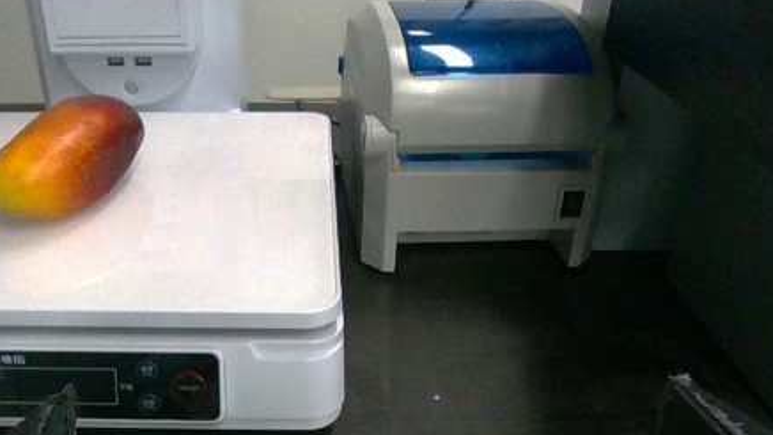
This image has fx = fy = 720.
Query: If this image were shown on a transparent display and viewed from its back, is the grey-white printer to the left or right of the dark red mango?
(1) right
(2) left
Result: 2
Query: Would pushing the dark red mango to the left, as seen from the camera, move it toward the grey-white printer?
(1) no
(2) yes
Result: 1
